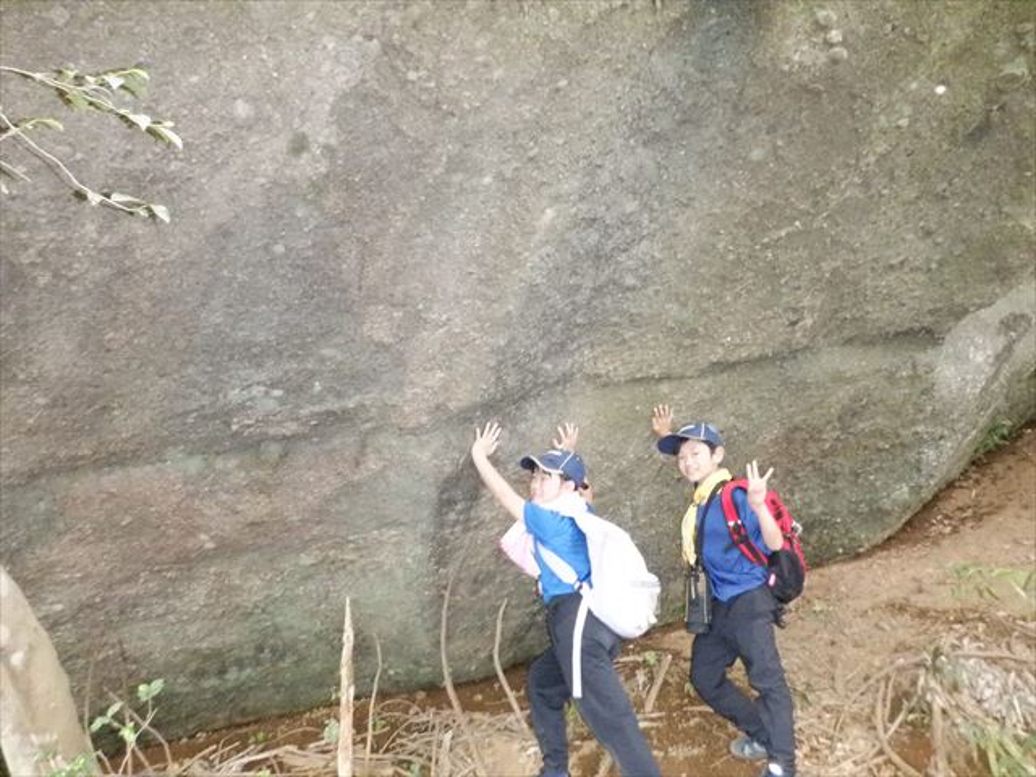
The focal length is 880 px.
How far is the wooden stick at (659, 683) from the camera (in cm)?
417.4
